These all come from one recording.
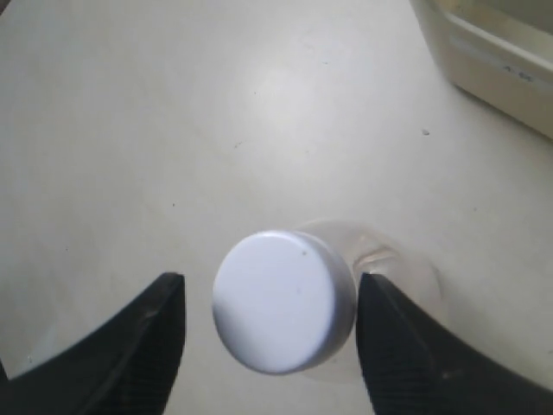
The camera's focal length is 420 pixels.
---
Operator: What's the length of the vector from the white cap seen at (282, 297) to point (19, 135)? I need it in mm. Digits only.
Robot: 437
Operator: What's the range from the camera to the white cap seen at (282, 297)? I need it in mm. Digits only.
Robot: 110
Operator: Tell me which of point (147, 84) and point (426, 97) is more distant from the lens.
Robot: point (147, 84)
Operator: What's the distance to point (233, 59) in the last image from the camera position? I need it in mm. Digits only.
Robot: 337
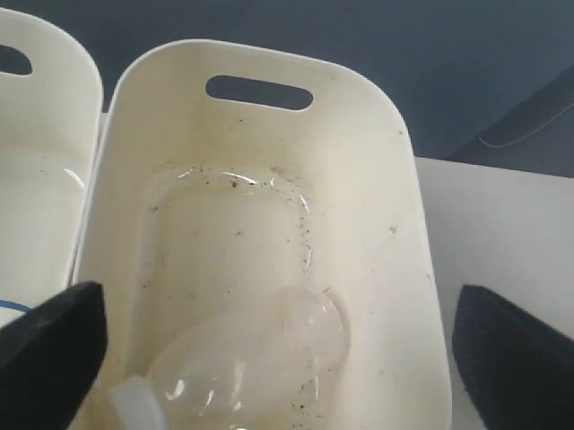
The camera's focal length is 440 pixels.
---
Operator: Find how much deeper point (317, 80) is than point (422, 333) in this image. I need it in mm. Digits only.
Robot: 56
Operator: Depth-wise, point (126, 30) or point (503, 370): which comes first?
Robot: point (503, 370)
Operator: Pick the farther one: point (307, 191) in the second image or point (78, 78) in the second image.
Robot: point (307, 191) in the second image
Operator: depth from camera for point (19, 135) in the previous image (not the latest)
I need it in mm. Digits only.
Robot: 446
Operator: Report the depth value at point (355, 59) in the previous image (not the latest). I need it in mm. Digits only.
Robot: 289
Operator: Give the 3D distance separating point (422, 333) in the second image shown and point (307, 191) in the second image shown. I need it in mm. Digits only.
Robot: 184
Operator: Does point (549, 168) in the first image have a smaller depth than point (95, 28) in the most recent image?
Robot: Yes
